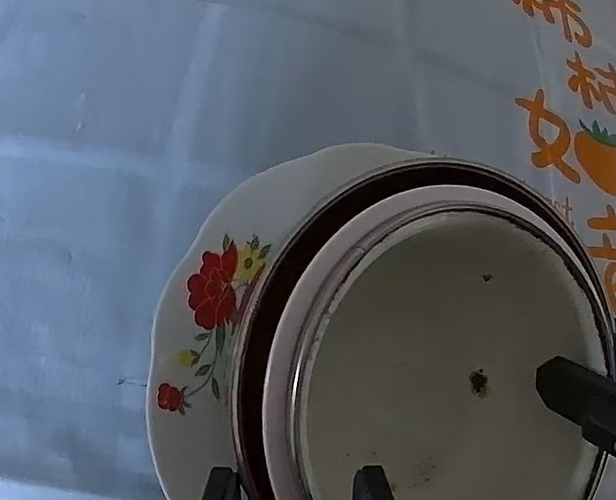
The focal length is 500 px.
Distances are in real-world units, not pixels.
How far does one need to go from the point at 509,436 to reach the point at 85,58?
0.772 feet

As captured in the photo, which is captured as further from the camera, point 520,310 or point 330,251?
point 520,310

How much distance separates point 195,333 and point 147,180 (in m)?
0.081

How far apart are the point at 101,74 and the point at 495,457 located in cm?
22.4

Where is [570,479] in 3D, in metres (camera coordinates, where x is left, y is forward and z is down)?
(-0.083, 0.128, 0.067)

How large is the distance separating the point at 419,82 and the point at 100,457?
0.235 m

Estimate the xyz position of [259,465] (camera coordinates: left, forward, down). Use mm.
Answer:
(10, 101, 46)

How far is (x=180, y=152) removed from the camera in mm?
208

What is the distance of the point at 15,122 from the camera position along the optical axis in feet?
0.628

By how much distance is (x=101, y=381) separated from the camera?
17.6 centimetres

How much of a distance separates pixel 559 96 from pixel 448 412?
24.0 centimetres

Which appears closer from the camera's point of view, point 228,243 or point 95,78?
point 228,243

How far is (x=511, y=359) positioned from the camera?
154mm

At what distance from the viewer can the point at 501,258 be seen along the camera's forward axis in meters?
0.140

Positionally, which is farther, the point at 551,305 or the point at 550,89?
the point at 550,89

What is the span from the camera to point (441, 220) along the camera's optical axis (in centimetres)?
12.3

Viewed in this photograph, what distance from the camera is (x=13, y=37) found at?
20.1 centimetres

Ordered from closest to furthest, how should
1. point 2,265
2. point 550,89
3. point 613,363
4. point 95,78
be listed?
point 613,363
point 2,265
point 95,78
point 550,89

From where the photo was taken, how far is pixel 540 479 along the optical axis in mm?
134

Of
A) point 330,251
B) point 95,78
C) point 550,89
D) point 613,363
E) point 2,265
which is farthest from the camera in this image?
point 550,89

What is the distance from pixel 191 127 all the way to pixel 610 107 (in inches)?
11.44

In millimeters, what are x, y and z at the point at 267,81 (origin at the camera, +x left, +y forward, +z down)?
(18, 230, -81)

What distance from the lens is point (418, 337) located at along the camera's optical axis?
156 mm
